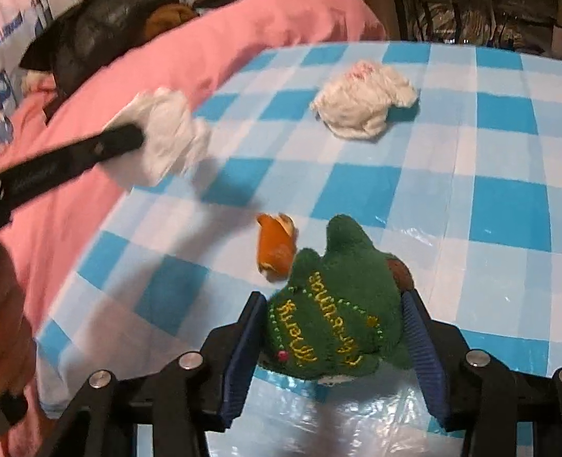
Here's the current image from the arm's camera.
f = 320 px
- Looking at this photo, what's the depth of the crumpled white wrapper seen at column 365, row 100, in cm? Leave out the unit.
= 24.2
- Measure how much further back the surface at column 381, row 89 is relative to the tissue seen at column 173, row 142. Use cm. Leave out the unit.
= 5.0
- How far does the green plush toy seen at column 334, row 324 lie from the point of view of this shot, in cm? Leave out the unit.
= 10.5
- Say the depth of the surface at column 446, row 15. Use cm. Leave out the unit.
= 95.2
- Using depth, how far is the green plush toy seen at column 334, row 324 from the surface at column 139, row 172, in cm? Leave out the unit.
= 15.7
- At what distance from the camera does the surface at column 497, row 313 appear, in cm? Leave out the unit.
= 13.5
- Find out if the orange peel seen at column 275, row 246 is farther than 50 cm from the camera
Return a boolean.
= False
- What's the distance from my viewpoint to the surface at column 458, row 292, in cm? Leave out the unit.
= 15.2
